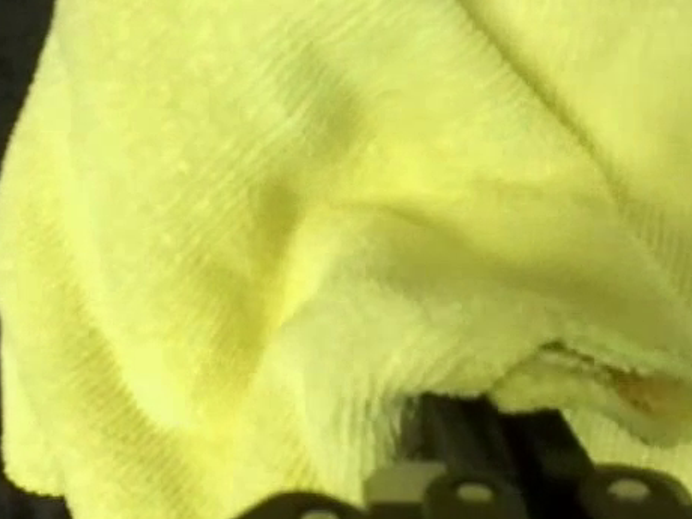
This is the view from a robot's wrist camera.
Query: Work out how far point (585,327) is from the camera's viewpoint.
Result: 156mm
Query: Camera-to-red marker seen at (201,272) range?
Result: I can't tell, because I don't see any red marker.
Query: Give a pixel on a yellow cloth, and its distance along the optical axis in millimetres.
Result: (671,95), 175mm
